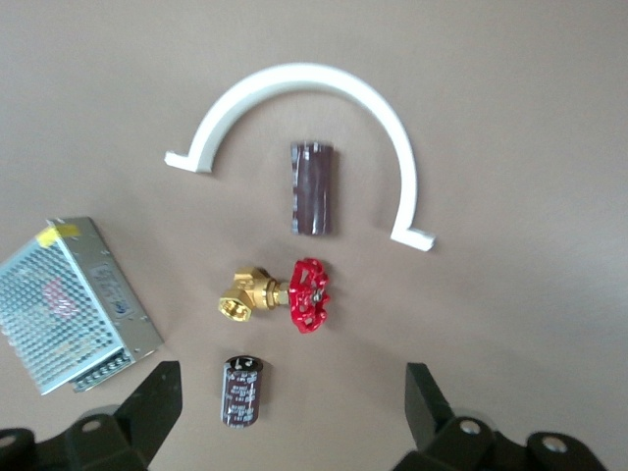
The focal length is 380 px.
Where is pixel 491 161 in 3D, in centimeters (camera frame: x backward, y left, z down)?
(-25.3, -11.6, -5.2)

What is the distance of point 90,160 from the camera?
320 mm

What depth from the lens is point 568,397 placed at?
26.2cm

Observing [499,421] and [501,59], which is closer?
[501,59]

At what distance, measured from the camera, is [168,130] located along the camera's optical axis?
301 millimetres

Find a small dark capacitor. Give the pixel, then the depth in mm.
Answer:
(242, 392), 288 mm

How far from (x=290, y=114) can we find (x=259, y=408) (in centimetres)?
23.8

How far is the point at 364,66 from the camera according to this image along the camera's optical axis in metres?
0.263

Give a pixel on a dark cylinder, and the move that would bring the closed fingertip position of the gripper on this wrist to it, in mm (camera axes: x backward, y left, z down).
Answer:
[312, 189], offset (-91, -7, -96)

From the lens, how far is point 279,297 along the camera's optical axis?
0.873ft

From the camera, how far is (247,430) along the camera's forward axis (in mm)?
322

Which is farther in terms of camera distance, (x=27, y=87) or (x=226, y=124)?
(x=27, y=87)

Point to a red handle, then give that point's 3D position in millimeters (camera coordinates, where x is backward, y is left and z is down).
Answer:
(295, 295), at (-243, 14, 36)

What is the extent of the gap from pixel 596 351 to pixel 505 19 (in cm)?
22.7

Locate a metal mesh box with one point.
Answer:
(74, 299)

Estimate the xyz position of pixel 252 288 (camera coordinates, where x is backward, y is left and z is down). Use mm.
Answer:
(-270, 46, 35)

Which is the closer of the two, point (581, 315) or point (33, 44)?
point (581, 315)

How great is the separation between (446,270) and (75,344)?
0.969ft

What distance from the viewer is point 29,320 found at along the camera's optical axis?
312mm

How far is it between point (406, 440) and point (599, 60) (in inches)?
11.47

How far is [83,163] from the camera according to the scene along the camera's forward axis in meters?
0.322
